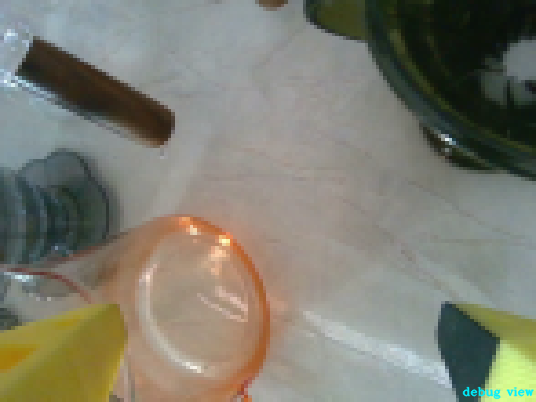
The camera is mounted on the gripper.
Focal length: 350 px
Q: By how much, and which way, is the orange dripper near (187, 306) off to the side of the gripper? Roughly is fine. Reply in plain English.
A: My estimate is 5cm left.
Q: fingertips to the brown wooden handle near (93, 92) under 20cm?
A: Yep.
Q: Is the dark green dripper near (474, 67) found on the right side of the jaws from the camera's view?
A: Yep.
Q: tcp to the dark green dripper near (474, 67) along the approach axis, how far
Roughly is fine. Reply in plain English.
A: Roughly 8cm ahead of the tips.
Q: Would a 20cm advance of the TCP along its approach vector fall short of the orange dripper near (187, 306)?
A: Nope.
